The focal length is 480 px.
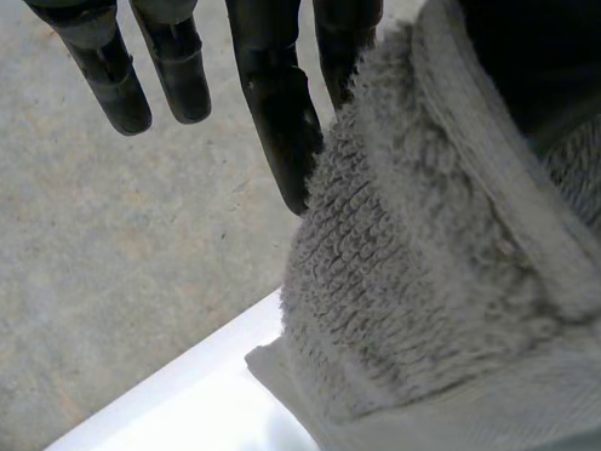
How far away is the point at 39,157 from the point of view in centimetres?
57.7

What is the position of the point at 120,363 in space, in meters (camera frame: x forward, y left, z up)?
(0.602, 0.226, -0.174)

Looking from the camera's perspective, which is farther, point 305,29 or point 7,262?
point 305,29

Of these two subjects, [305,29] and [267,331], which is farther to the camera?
[305,29]

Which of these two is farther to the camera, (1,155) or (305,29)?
(305,29)

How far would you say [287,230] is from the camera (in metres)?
0.657

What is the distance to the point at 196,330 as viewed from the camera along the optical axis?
62.6 cm

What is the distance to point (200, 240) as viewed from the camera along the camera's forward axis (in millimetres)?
627

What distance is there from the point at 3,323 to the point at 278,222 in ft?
1.145

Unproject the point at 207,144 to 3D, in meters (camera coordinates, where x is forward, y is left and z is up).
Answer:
(0.629, 0.119, 0.103)

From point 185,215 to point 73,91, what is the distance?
192 millimetres

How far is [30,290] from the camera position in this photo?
57.5 cm

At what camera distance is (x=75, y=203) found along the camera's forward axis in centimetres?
58.7

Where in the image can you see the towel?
(427,300)

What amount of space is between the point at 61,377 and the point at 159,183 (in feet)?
0.869

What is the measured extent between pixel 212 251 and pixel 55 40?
30.5cm

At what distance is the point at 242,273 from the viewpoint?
2.108 feet

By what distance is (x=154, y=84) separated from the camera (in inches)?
23.94
